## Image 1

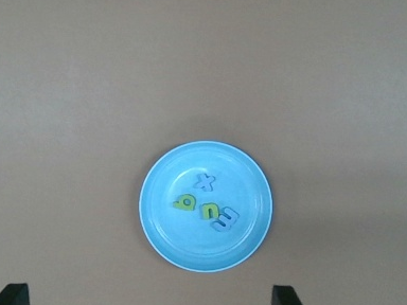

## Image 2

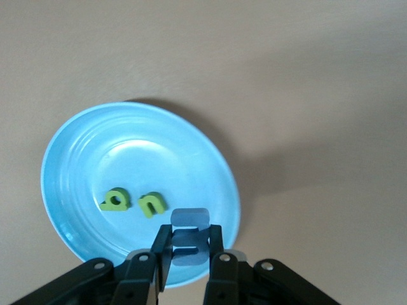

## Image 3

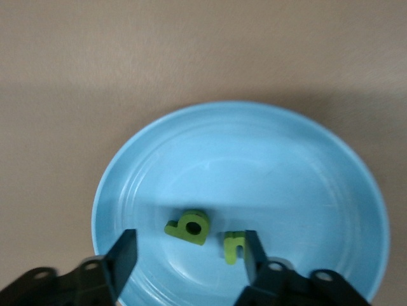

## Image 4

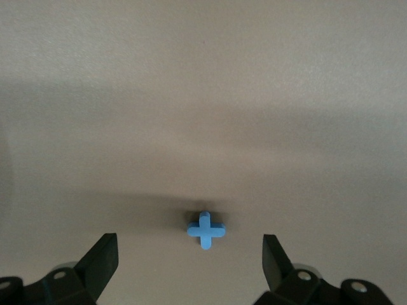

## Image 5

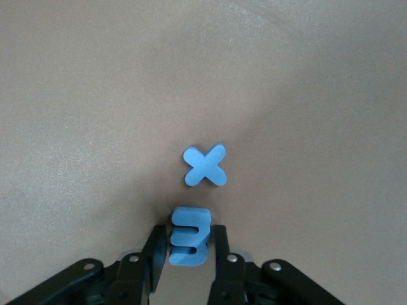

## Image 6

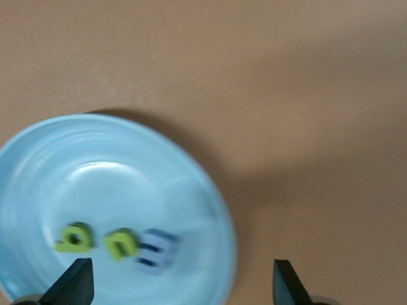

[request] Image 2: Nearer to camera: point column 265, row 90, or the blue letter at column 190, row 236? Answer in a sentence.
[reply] That would be the blue letter at column 190, row 236.
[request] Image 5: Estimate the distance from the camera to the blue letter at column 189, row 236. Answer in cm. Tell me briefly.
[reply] Approximately 14.8 centimetres.
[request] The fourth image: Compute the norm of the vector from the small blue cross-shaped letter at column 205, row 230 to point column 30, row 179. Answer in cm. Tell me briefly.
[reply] Just about 14.1 centimetres.
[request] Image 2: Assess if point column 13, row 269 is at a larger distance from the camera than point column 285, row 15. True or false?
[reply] true
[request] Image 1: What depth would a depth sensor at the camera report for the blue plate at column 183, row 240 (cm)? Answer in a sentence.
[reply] It's about 64.1 centimetres away.
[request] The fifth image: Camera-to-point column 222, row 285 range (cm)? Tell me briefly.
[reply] Close to 9.1 centimetres.
